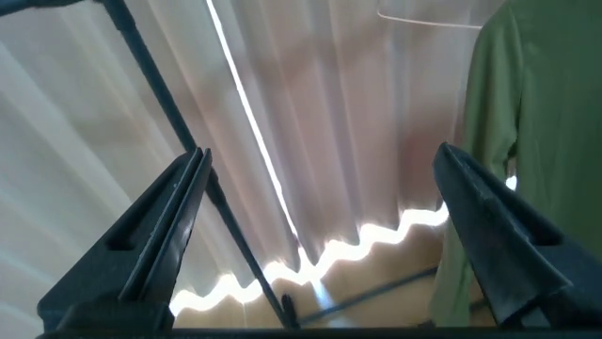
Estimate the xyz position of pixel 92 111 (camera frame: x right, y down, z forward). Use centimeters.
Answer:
(-49.3, -14.0, 72.5)

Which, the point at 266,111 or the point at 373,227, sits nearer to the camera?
the point at 266,111

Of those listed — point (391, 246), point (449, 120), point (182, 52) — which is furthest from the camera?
point (391, 246)

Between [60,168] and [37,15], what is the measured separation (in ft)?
1.285

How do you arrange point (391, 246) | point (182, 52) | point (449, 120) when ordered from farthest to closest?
point (391, 246) > point (449, 120) > point (182, 52)

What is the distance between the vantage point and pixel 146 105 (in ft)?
2.373

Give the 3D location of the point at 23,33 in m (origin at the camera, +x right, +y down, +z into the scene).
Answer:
(-0.555, -0.277, 0.610)

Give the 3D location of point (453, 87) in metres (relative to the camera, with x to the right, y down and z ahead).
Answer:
(0.436, -0.229, 0.831)

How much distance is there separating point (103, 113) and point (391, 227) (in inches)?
39.30

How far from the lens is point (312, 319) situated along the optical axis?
1048 millimetres

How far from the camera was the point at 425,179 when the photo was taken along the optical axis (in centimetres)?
102.2

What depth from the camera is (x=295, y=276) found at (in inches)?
46.70

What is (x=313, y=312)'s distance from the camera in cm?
106.6

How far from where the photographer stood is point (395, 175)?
3.264 ft

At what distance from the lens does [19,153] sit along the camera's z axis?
30.06 inches

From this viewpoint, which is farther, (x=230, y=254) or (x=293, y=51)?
(x=230, y=254)

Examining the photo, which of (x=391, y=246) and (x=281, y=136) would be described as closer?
(x=281, y=136)

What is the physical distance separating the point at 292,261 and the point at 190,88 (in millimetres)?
741

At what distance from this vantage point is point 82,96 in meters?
0.701

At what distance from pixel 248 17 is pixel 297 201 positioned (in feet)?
1.837

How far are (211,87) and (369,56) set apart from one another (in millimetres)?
394

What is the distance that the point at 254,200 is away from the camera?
97.7 cm

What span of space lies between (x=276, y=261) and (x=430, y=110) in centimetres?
78.0
